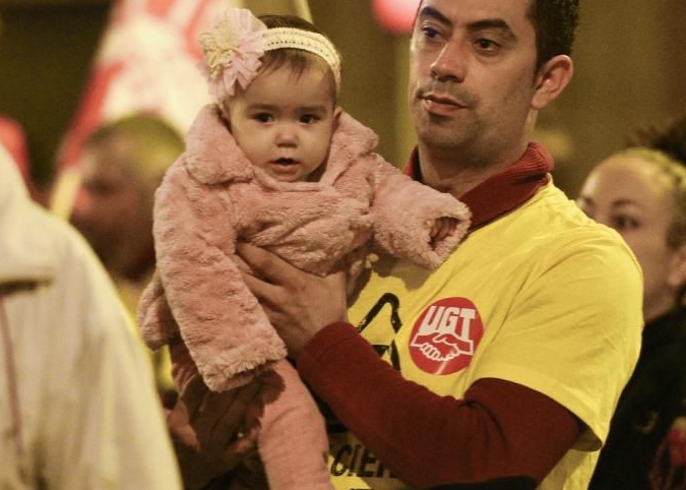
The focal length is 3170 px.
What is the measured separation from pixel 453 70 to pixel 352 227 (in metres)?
0.40

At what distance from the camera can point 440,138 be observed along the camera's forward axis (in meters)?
6.58

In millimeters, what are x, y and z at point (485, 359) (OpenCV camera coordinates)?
(270, 217, 6013)

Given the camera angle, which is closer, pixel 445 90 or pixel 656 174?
pixel 445 90

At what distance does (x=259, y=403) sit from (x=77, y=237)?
1.36 meters

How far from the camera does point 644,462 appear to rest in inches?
326

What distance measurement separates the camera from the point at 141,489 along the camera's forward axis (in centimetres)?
483

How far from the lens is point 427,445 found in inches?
224

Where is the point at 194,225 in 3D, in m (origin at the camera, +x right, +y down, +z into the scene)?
(-0.30, -0.04, 6.33)

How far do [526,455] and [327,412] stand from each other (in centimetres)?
79

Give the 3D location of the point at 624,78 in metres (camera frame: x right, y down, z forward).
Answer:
(2.14, -1.26, 24.09)

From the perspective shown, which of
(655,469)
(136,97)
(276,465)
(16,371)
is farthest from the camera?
(136,97)

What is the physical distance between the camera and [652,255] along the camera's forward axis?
8596mm

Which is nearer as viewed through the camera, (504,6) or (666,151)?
(504,6)

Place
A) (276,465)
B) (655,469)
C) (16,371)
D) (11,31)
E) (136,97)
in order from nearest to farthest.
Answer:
(16,371) → (276,465) → (655,469) → (136,97) → (11,31)

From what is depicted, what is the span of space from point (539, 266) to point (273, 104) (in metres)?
0.73

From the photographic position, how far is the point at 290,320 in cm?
620

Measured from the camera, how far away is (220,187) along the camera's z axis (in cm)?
645

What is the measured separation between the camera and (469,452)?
5676 mm

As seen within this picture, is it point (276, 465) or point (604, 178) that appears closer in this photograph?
point (276, 465)

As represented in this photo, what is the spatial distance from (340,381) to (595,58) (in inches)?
728

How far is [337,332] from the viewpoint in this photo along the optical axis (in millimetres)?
6003

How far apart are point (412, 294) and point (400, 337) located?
14 cm
